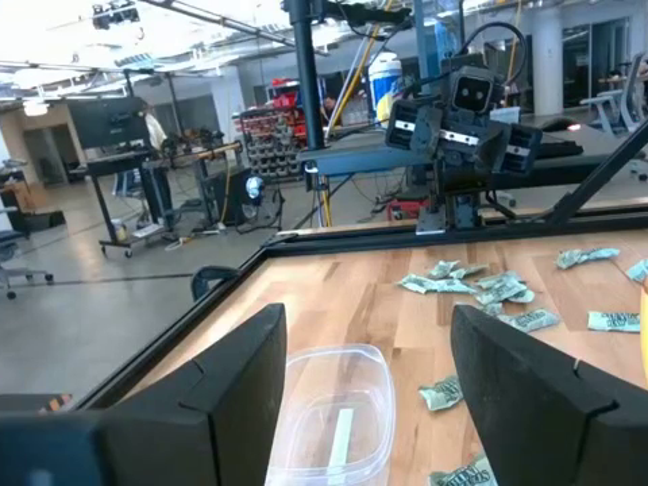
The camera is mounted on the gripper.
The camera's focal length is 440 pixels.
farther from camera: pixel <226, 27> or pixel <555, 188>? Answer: Pixel <226, 27> is further away.
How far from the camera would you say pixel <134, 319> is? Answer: I'd say 2.24m.
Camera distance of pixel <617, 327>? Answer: 0.34m from the camera.
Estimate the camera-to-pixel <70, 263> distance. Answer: About 3.27m.
